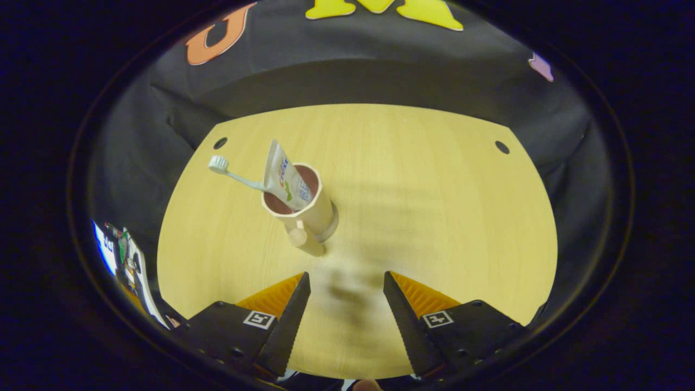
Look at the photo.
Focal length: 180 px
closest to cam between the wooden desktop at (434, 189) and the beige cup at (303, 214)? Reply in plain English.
Checking the wooden desktop at (434, 189) against the beige cup at (303, 214), the one with less depth is the beige cup.

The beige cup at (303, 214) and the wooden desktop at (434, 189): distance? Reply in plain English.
As the crow flies, the beige cup at (303, 214) to the wooden desktop at (434, 189) is 22.6 centimeters.

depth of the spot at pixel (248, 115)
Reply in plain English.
Seen from the camera, the spot at pixel (248, 115) lies at a depth of 44.1 centimeters.

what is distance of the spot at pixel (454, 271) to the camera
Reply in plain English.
In this image, the depth of the spot at pixel (454, 271) is roughly 21.5 centimeters.

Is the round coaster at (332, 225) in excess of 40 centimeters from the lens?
no

